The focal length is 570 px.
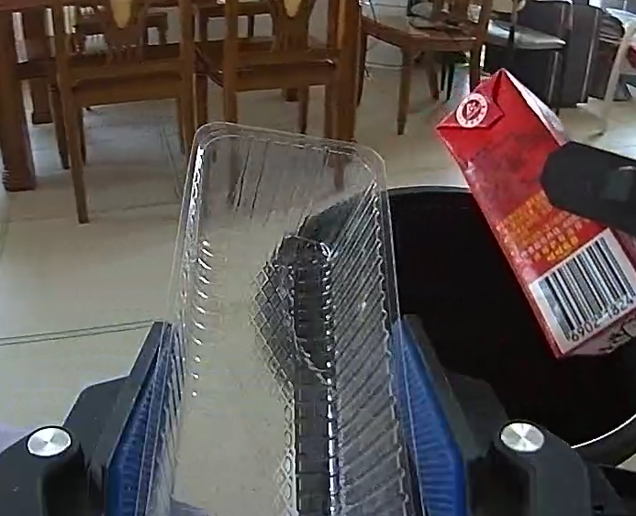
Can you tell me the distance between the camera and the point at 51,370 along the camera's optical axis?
1.222 m

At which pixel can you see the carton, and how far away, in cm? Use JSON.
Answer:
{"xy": [552, 225], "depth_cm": 20.0}

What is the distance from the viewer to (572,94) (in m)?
2.971

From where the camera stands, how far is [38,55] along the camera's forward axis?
1.931 meters

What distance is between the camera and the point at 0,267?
1.532 m

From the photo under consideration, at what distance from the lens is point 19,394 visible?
1145mm

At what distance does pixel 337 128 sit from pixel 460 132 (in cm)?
189.5

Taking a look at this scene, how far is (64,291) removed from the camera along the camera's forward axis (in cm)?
146.5

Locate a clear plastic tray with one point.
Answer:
(290, 362)

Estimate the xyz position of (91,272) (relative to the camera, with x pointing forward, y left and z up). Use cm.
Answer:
(154.6, 65.0, -5.2)

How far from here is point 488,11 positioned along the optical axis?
239.6 cm

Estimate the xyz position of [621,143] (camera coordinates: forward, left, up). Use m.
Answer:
(2.622, -1.598, 0.557)

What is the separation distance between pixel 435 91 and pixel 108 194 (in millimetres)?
1888

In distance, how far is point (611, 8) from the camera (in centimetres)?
300.6

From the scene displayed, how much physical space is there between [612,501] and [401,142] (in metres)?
2.462

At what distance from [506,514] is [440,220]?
39.4 cm

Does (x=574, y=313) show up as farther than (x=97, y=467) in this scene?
Yes

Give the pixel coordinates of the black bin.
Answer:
[620,409]

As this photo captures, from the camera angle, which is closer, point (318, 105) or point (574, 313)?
point (574, 313)
